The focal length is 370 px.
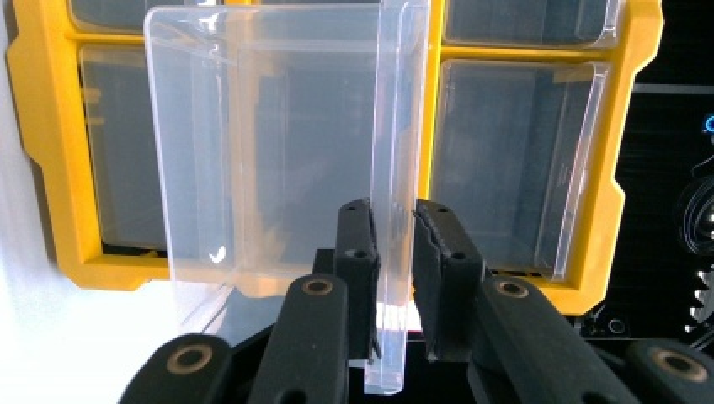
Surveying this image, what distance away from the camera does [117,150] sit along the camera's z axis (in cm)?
20.4

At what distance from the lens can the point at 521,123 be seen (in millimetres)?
189

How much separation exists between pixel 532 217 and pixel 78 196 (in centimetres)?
25.1

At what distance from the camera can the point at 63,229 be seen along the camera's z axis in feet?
0.657

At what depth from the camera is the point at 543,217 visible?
0.661 feet

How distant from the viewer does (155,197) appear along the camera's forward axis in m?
0.210

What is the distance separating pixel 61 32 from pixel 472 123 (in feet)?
0.700

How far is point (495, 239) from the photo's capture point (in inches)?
8.09

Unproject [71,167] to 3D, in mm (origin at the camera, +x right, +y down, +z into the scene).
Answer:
(-152, -19, 194)

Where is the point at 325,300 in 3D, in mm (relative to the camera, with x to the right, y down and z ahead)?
(-5, 18, 67)

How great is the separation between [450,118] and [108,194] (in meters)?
0.198

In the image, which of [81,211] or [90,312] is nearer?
[81,211]

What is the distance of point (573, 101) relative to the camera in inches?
7.23

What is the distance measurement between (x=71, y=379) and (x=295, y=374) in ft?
0.867

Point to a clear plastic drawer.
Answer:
(270, 159)

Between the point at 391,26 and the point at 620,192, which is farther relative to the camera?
the point at 620,192

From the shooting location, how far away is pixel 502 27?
0.176 meters
